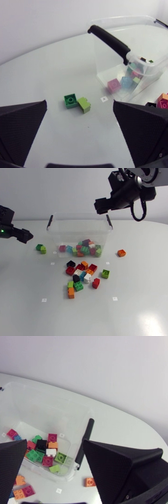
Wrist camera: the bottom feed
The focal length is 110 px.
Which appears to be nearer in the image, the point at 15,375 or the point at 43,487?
the point at 43,487

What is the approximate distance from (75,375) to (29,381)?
285 millimetres

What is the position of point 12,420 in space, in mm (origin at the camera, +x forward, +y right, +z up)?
(331, -261, -3)

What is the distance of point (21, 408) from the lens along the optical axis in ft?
1.057

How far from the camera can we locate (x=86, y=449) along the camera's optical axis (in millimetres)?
106

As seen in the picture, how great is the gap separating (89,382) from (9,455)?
0.511 m

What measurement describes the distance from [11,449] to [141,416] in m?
0.657

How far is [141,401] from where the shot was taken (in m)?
0.506

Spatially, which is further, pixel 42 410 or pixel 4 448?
pixel 42 410

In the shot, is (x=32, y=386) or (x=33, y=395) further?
(x=32, y=386)

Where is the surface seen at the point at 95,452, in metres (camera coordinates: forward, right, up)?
(0.090, 0.011, -0.028)

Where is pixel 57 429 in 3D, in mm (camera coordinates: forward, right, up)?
(353, -89, -35)

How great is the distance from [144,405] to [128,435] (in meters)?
0.199

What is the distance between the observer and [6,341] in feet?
1.220

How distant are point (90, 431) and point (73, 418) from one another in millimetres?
91

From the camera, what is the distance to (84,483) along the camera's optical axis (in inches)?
12.22

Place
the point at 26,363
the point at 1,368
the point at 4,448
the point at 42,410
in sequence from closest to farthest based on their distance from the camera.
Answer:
1. the point at 4,448
2. the point at 42,410
3. the point at 26,363
4. the point at 1,368

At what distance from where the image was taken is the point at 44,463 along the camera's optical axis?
0.963 feet

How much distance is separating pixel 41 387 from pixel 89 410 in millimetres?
398

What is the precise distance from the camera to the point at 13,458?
6.5cm

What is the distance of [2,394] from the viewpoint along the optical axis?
243mm

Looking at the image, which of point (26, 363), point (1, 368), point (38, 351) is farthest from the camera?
point (1, 368)

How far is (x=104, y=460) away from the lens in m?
0.077
